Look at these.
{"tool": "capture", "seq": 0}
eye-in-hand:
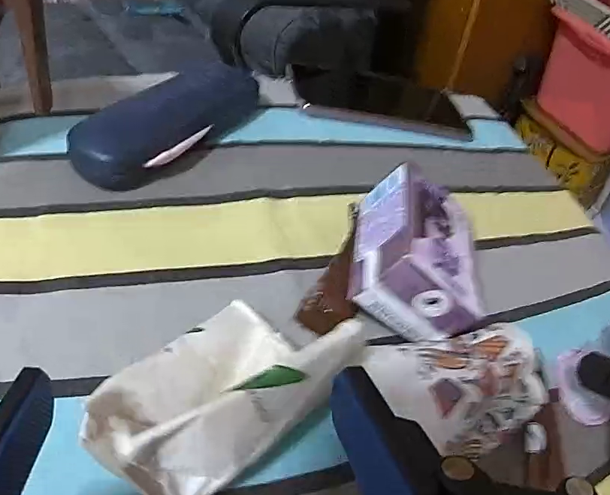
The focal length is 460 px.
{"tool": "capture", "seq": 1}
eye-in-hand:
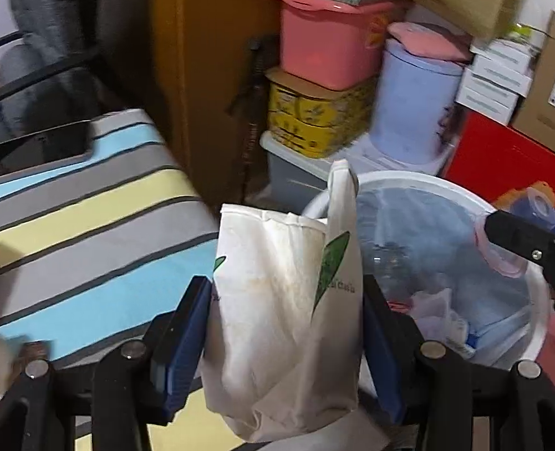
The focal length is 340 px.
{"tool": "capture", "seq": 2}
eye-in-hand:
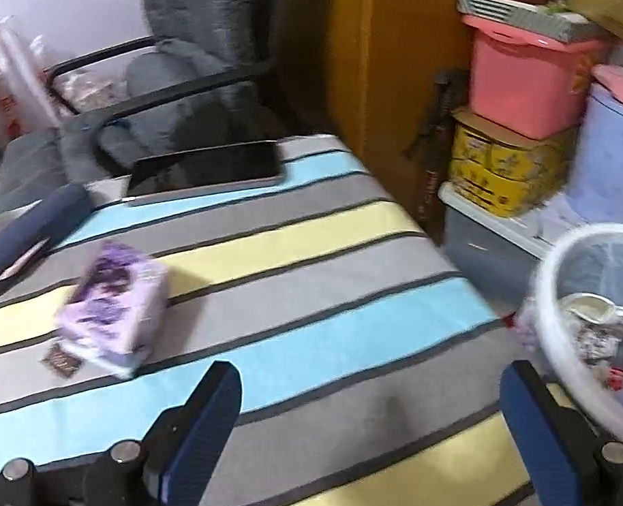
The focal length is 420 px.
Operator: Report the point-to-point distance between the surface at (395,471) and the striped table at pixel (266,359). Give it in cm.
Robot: 9.7 centimeters
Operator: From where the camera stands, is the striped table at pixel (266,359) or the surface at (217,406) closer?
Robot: the surface at (217,406)
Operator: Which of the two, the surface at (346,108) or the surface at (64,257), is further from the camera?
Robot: the surface at (346,108)
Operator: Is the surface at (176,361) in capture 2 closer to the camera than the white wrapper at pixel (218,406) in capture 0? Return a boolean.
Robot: false
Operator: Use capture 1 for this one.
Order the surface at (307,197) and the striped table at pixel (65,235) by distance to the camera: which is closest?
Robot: the striped table at pixel (65,235)
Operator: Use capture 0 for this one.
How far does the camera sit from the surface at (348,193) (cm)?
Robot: 27.2 centimeters
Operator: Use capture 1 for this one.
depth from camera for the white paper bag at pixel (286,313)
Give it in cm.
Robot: 10.1 centimeters
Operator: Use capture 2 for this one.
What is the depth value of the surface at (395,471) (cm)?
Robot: 18.0 centimeters
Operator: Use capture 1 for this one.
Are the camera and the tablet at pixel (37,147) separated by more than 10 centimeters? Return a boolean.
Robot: true
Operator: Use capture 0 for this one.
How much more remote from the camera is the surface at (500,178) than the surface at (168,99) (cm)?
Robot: 7.8 centimeters
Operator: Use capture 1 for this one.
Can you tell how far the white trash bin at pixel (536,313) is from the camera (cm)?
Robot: 22.2 centimeters
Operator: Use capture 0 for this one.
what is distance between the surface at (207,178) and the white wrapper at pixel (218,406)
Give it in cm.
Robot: 16.1 centimeters
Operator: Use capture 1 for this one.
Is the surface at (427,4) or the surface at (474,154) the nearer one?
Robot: the surface at (427,4)
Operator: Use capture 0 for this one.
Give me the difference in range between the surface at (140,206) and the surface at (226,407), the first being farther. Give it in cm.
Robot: 10.6 centimeters
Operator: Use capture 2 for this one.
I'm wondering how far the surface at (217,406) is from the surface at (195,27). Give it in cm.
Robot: 57.8 centimeters
